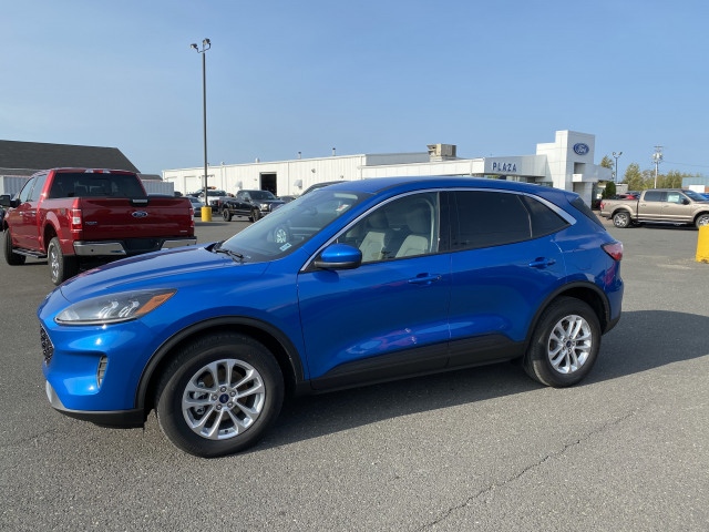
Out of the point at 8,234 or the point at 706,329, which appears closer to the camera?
the point at 706,329

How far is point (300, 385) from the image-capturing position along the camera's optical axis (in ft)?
11.7

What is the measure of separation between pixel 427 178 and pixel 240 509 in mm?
2631

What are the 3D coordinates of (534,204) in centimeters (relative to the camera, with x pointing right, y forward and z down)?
(147, 461, -50)

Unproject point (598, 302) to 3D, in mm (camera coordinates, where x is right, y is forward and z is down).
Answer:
(2077, 4785, 306)

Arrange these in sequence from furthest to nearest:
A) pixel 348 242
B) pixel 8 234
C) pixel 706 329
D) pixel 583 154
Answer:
pixel 583 154 → pixel 8 234 → pixel 706 329 → pixel 348 242

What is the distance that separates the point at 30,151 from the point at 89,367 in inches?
2440

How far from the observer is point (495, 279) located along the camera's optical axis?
4.14 m

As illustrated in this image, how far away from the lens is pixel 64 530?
8.68ft

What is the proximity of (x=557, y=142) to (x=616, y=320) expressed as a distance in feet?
146

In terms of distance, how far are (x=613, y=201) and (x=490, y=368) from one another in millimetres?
24263

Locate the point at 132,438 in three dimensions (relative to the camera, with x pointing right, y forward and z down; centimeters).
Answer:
(-143, 361, 111)

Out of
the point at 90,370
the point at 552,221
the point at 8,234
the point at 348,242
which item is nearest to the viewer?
the point at 90,370

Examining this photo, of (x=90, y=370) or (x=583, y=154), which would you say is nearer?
(x=90, y=370)

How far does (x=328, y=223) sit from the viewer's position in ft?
12.6

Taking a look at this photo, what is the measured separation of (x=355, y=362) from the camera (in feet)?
12.1

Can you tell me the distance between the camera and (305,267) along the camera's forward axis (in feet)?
11.7

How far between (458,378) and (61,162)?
60.4 m

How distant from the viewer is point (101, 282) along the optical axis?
3.60m

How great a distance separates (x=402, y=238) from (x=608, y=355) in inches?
112

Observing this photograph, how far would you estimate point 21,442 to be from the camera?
11.6ft

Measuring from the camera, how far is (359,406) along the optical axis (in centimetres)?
418

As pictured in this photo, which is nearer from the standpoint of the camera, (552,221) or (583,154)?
(552,221)
